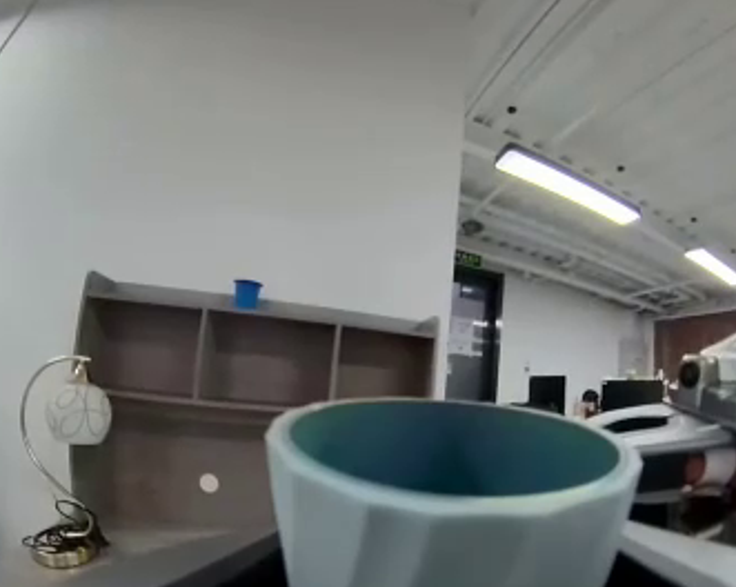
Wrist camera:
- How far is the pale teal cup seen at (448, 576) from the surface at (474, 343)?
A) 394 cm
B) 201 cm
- A
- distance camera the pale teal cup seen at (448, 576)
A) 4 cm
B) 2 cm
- A
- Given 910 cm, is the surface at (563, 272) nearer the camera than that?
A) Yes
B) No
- A
